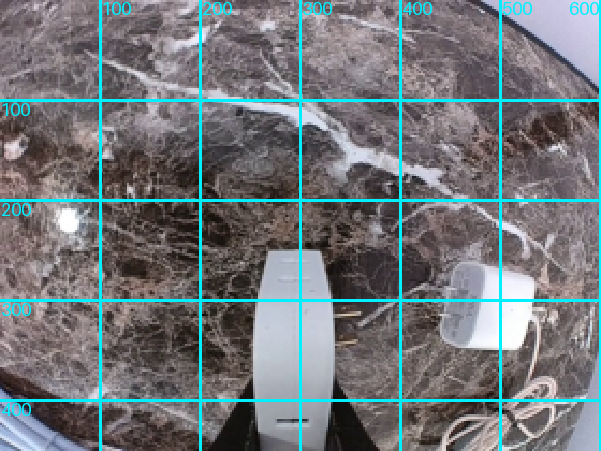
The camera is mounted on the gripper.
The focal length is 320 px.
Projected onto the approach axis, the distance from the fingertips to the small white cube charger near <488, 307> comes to four centimetres.
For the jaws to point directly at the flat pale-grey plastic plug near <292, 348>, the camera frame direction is up.
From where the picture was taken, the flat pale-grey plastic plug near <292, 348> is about seven centimetres away.
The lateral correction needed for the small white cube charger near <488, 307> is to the right.
